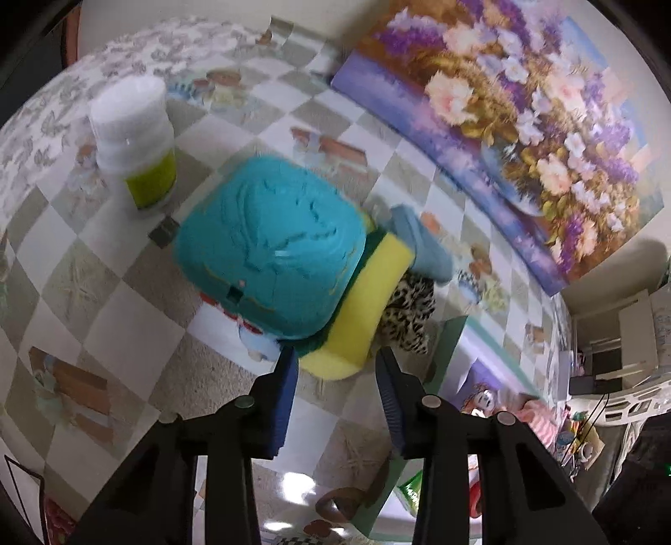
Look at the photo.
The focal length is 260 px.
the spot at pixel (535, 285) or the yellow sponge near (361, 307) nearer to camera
The yellow sponge near (361, 307), by the look of it.

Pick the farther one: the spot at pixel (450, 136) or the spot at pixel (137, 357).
The spot at pixel (450, 136) is further away.

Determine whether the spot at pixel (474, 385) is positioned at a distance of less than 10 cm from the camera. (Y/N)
N

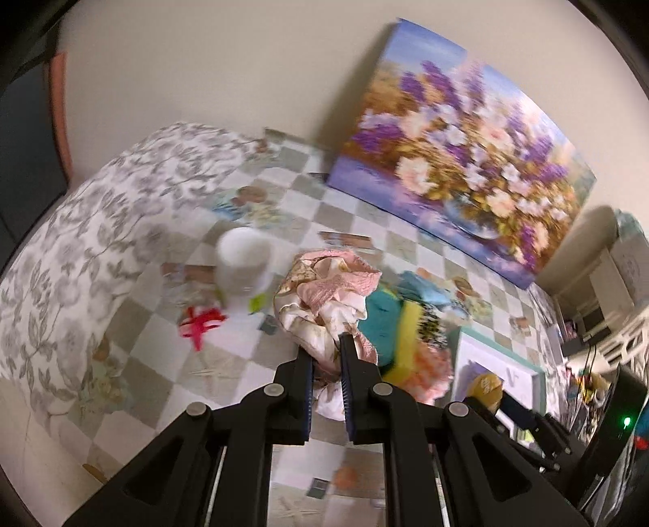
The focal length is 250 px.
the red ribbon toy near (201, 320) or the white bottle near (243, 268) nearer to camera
The white bottle, by the look of it.

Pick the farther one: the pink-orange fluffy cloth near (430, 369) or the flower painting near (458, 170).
The flower painting is further away.

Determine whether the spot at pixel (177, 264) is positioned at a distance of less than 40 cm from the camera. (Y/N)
Y

